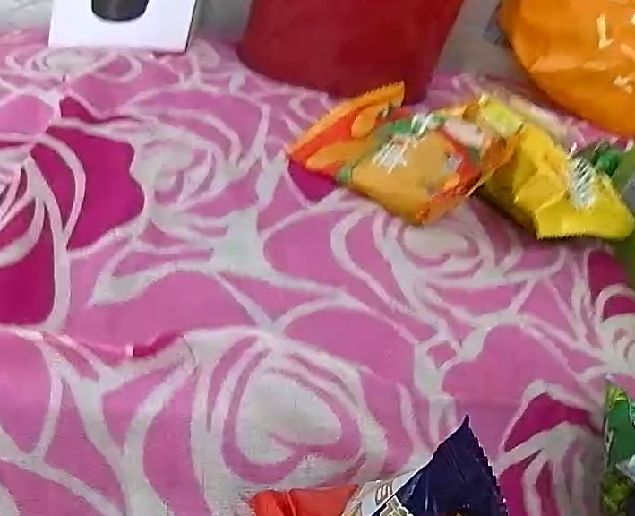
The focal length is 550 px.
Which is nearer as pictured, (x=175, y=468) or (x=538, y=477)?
(x=175, y=468)

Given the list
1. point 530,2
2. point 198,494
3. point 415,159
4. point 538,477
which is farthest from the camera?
point 530,2

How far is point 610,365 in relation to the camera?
0.704ft

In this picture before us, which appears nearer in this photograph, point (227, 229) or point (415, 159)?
point (227, 229)

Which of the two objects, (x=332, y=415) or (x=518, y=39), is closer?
(x=332, y=415)

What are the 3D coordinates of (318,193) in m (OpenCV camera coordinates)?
(0.000, -0.029, 0.241)

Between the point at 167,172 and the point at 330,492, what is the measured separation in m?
0.154

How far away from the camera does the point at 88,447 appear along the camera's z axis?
5.40 inches

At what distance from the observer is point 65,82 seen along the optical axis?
0.876 ft

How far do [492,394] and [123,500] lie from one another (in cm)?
12.6

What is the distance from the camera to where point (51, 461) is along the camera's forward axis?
0.432ft

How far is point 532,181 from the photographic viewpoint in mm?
236

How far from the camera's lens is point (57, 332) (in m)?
0.161

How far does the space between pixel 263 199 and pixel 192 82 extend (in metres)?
0.108

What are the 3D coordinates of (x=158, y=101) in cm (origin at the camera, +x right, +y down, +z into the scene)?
(-8.1, -8.3, 26.9)

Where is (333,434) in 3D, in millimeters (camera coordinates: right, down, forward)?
(4, 51, 155)

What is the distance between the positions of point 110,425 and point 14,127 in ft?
0.548

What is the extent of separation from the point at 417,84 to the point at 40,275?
26.9cm

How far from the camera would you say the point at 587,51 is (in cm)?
34.1

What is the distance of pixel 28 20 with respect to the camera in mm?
386

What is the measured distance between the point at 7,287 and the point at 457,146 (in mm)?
188

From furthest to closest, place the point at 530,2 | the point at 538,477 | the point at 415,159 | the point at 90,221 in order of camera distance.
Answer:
1. the point at 530,2
2. the point at 415,159
3. the point at 90,221
4. the point at 538,477

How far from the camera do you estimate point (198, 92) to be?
284mm
